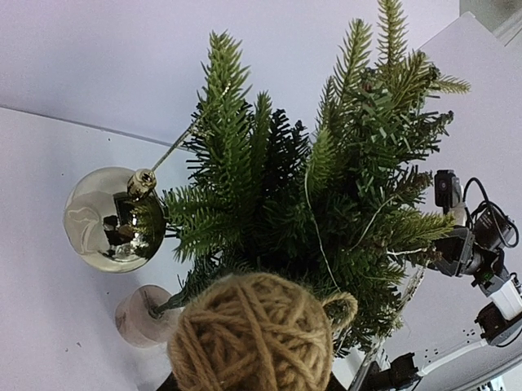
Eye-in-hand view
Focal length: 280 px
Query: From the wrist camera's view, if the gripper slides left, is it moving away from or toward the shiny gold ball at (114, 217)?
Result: Toward
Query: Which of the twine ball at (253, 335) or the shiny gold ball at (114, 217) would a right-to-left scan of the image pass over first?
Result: The twine ball
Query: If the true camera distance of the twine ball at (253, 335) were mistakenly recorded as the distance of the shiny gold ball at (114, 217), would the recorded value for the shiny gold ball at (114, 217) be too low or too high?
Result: Too low
